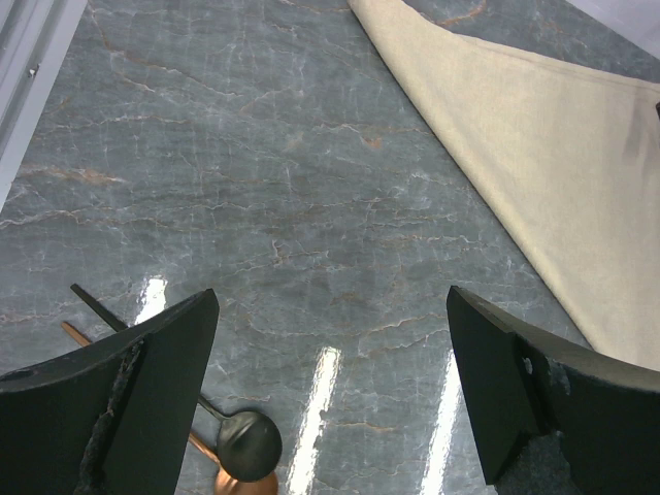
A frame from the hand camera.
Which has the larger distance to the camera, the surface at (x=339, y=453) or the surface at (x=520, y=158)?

the surface at (x=520, y=158)

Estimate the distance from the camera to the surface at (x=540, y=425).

8.2 cm

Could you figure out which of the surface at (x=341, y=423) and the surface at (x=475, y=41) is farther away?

the surface at (x=475, y=41)

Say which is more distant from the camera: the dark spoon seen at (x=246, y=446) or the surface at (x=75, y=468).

the dark spoon seen at (x=246, y=446)

